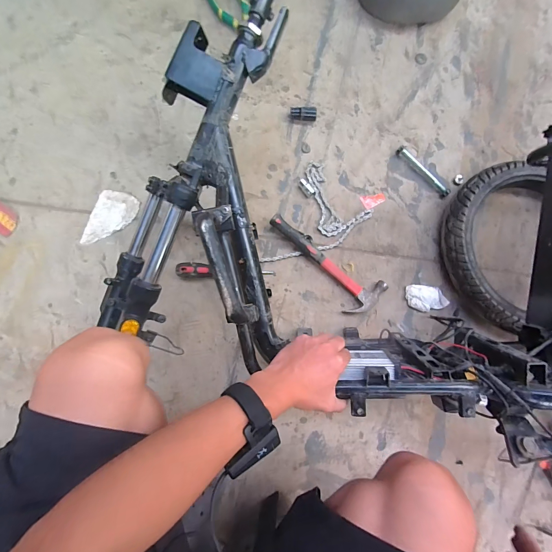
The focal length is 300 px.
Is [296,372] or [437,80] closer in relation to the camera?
[296,372]

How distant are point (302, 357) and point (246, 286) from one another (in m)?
0.165

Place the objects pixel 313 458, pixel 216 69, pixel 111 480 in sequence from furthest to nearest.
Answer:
pixel 313 458 > pixel 216 69 > pixel 111 480

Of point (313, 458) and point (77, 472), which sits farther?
point (313, 458)

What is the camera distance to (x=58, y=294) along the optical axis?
2.042ft

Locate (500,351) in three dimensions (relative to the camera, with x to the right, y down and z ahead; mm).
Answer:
(330, 111, 438)

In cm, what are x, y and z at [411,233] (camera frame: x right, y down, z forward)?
(29.7, -9.4, 65.5)

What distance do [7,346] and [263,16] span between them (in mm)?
765

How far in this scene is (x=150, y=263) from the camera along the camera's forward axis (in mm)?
447

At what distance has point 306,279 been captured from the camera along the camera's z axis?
2.090ft

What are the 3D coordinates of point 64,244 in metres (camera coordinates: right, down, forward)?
(-0.447, -0.066, 0.633)

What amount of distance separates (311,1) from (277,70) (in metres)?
0.193

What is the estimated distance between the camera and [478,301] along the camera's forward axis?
1.948 feet

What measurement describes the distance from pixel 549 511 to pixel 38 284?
113.0 cm

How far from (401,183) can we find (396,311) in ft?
0.945

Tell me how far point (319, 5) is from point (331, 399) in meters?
0.866

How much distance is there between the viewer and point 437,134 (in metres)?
0.694

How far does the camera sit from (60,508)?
210 millimetres

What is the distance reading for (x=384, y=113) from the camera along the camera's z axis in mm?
693

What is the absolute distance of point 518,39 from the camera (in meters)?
0.731

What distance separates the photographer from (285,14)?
0.470 m

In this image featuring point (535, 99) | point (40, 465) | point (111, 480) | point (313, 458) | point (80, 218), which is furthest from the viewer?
point (535, 99)

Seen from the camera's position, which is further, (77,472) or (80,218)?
(80,218)
